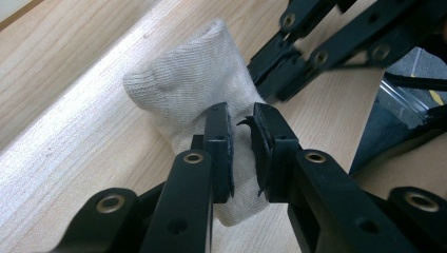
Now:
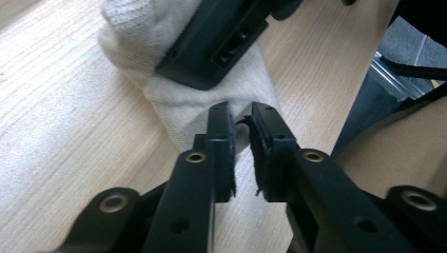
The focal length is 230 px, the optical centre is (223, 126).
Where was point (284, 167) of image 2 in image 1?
on the gripper
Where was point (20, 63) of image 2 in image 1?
[65, 137]
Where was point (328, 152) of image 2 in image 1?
hidden
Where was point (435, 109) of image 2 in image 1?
[443, 140]
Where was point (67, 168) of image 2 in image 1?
hidden
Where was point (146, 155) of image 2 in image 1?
hidden
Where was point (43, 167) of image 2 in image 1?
hidden
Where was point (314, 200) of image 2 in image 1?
on the gripper
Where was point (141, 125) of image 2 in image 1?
hidden
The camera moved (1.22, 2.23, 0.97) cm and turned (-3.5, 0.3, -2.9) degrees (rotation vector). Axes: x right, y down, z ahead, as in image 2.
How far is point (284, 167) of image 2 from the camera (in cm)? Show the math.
Match in image 1: it moves with the camera, so can't triangulate
Estimated depth ~ 7.5 cm
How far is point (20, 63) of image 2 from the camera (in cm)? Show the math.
Match in image 1: (65, 137)
Lens distortion: small
Without the rotation = (65, 137) rotated by (3.5, -0.3, 2.9) degrees = (63, 115)
Parallax in y = 115 - 63 = 52 px
Pixels from centre = 115 - 126 = -11 px
Depth = (focal length * move down - pixels from centre * move ahead) / parallax = (230 * 2.23 - (-11) * 0.97) / 52 = (512.9 - (-10.67)) / 52 = 523.57 / 52 = 10.1 cm
